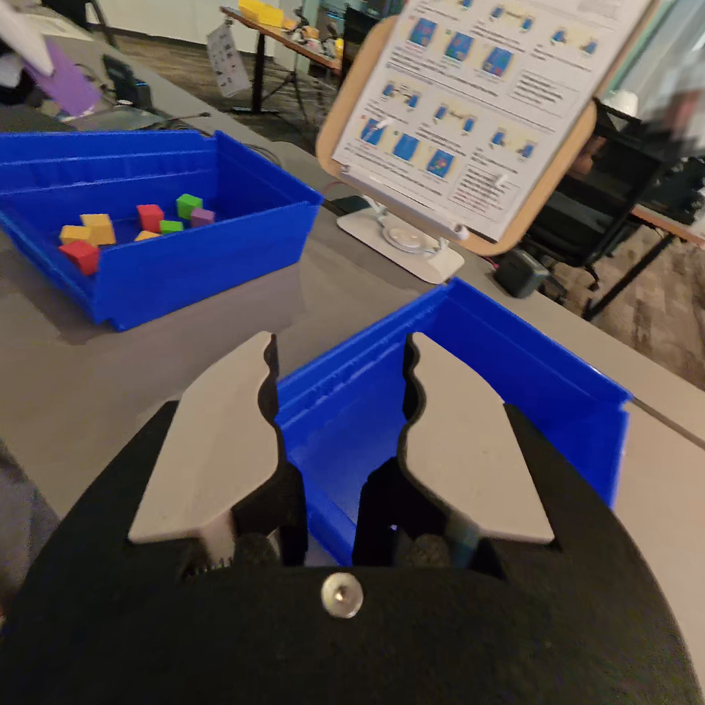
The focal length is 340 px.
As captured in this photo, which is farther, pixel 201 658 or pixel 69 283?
pixel 69 283

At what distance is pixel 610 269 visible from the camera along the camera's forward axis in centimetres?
326.6

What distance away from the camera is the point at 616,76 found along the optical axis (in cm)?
455.7

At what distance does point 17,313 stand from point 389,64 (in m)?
0.568

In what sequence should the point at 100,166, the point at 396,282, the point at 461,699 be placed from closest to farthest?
the point at 461,699, the point at 100,166, the point at 396,282

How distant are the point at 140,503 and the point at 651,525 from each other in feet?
1.626

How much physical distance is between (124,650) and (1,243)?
1.668ft

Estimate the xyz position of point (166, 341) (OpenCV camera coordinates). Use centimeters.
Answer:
(-19.1, -1.1, 34.5)

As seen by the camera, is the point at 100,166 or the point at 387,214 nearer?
the point at 100,166

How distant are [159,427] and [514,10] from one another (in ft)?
2.229

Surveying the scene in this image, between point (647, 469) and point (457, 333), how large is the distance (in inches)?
11.36

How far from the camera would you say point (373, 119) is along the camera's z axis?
0.522m

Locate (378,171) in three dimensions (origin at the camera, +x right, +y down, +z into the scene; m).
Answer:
(0.038, -0.273, 0.525)

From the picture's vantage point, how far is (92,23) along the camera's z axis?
12.443 feet

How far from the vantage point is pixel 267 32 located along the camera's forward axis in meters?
2.605

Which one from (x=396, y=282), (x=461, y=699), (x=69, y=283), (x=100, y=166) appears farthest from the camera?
(x=396, y=282)

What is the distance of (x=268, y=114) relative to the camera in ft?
11.536

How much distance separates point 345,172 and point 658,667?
569 millimetres

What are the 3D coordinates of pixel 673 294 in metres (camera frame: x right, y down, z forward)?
(2.956, -0.528, 3.280)

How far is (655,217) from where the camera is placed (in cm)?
178.4

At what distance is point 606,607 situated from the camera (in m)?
0.053

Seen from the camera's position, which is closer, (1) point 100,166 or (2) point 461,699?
(2) point 461,699

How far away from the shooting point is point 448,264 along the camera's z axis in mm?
652
